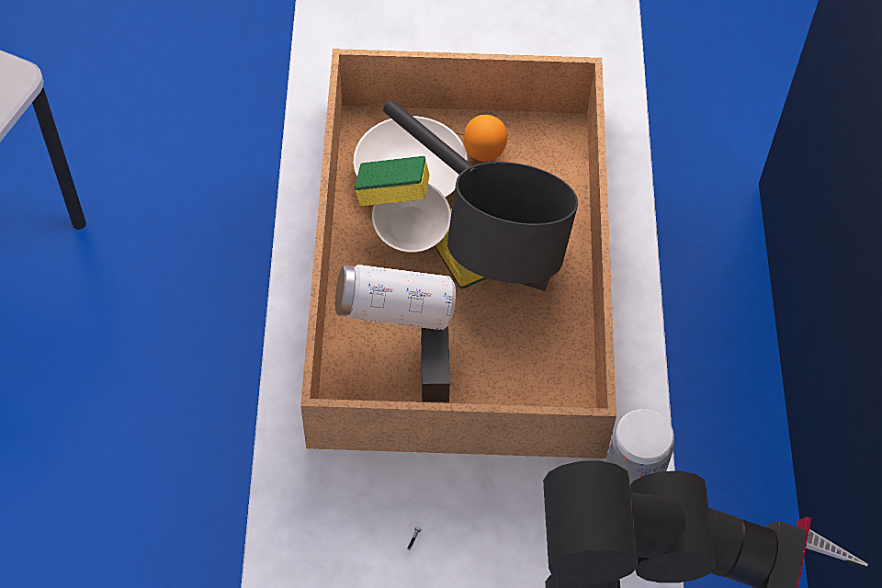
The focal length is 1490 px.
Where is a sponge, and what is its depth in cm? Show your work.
Pixel: (392, 181)
Opposite edges: (354, 185), (428, 177)
Apparent size = sqrt((428 - 354)**2 + (185 - 177)**2) = 74 px
Real size ~ 10.4 cm
Depth = focal length * real size / apparent size = 1490 * 10.4 / 74 = 209.4 cm
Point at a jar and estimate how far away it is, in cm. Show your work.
Pixel: (395, 297)
Opposite edges: (337, 289), (454, 304)
Apparent size = sqrt((454 - 337)**2 + (304 - 289)**2) = 118 px
Real size ~ 15.7 cm
Depth = focal length * real size / apparent size = 1490 * 15.7 / 118 = 198.2 cm
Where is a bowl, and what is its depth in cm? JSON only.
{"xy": [413, 221], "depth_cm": 214.8}
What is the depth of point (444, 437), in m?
1.953
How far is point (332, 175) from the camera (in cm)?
214.7
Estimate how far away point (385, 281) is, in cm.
196.4
